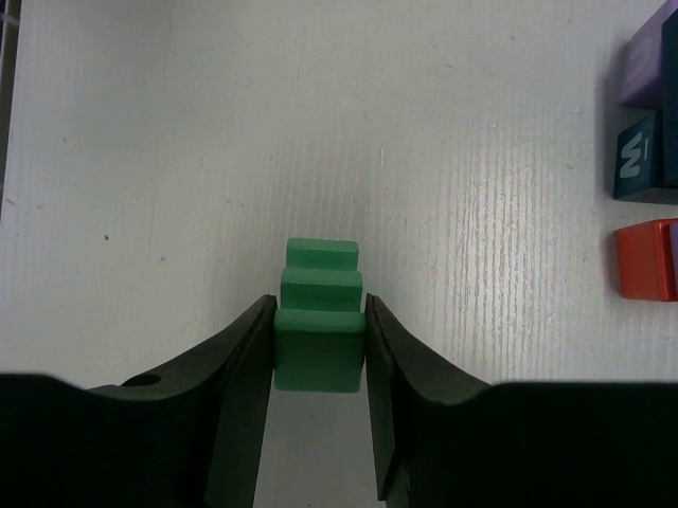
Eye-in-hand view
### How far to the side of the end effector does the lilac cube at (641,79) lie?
4.9 inches right.

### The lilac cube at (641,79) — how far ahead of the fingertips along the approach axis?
Roughly 3.0 inches ahead of the tips.

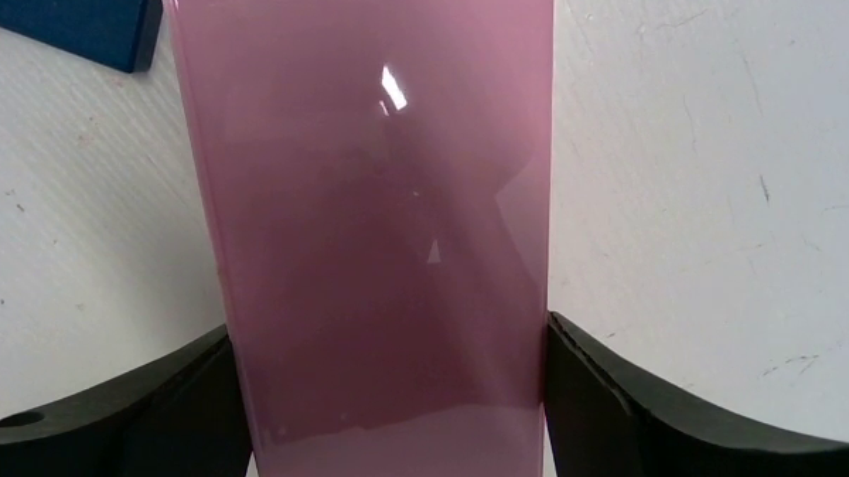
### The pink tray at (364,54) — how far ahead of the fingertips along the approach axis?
Roughly 0.6 inches ahead of the tips.

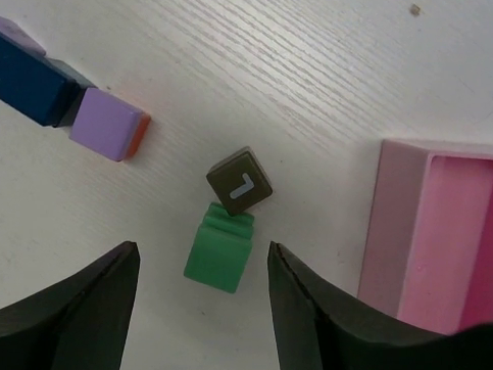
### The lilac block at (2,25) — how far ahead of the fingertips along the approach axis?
Roughly 5.5 inches ahead of the tips.

